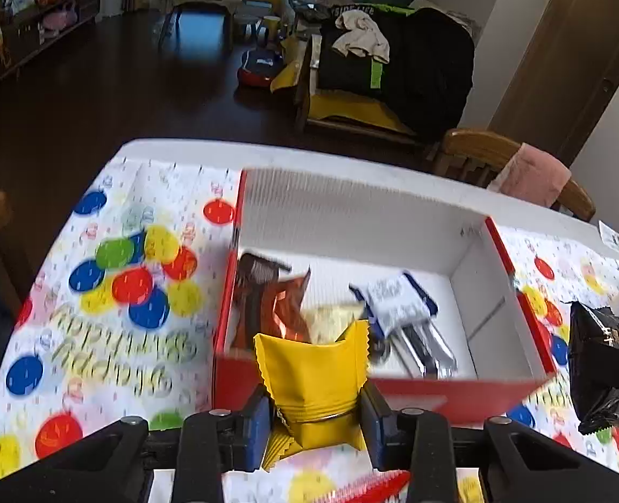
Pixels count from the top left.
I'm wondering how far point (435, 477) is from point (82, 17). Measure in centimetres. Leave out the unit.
436.3
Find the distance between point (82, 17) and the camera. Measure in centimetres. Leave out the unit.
297.0
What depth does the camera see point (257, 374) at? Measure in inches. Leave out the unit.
9.9
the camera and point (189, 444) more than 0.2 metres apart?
no
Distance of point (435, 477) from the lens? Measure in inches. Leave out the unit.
2.6
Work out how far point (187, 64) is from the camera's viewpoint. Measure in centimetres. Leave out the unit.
269.2
